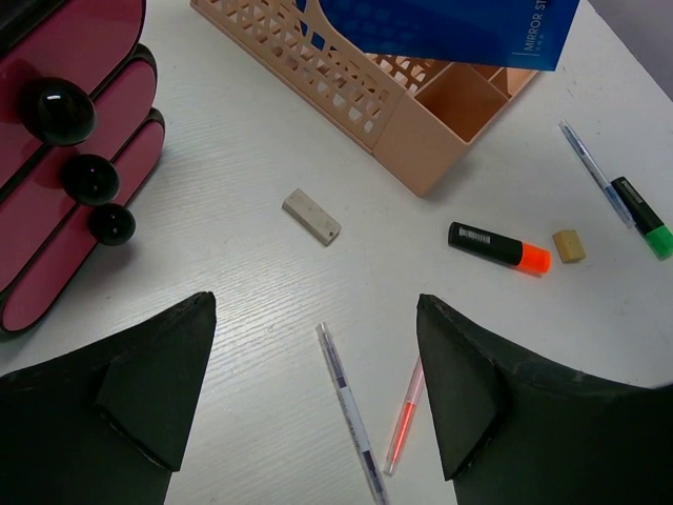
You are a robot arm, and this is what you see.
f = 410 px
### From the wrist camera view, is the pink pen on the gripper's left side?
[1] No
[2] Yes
[1]

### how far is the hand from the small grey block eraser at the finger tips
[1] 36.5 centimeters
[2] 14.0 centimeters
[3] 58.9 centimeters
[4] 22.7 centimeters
[4]

